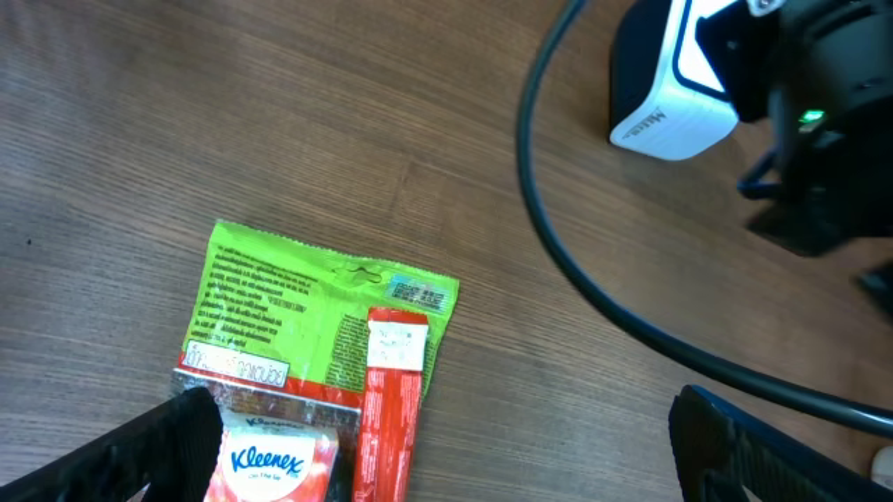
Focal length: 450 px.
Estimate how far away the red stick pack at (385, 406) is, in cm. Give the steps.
Actual span ~ 2.8 cm
Endpoints: (363, 404), (417, 409)
Span in pixels = sqrt((417 - 363)**2 + (409 - 404)**2) = 54 px
Distance = focal length * actual span / span in pixels = 450 * 2.8 / 54 = 23.3 cm
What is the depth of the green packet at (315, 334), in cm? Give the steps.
Actual span ~ 7.6 cm
Endpoints: (301, 396), (336, 252)
Span in pixels = sqrt((336 - 301)**2 + (396 - 252)**2) = 148 px
Distance = focal length * actual span / span in pixels = 450 * 7.6 / 148 = 23.1 cm
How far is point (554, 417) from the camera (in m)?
0.306
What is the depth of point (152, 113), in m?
0.246
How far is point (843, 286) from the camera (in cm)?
45.7
